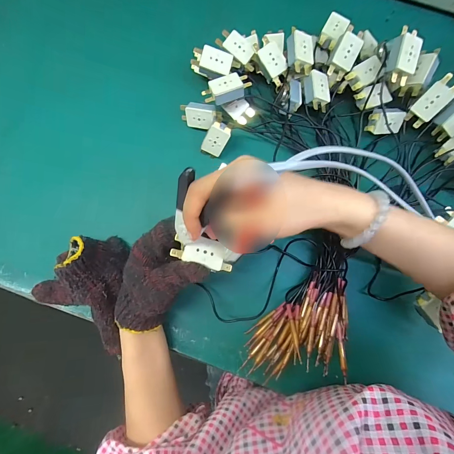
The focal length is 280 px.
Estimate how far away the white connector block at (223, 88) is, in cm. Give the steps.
Edges: (204, 99), (251, 83)
Actual size ~ 6.1 cm
Size in the image = sqrt((251 - 204)**2 + (99 - 83)**2) = 50 px
Distance from the camera = focal length * actual size / size in the image = 280 * 6.1 / 50 = 34.2 cm
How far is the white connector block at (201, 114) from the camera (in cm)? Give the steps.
Edges: (182, 116), (216, 116)
Actual size ~ 4.7 cm
Size in the image = 216 - 182 = 34 px
Distance from the camera = focal length * actual size / size in the image = 280 * 4.7 / 34 = 38.7 cm
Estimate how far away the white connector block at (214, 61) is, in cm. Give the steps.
Edges: (190, 61), (233, 61)
Actual size ~ 5.5 cm
Size in the image = 233 - 190 = 43 px
Distance from the camera = focal length * actual size / size in the image = 280 * 5.5 / 43 = 35.8 cm
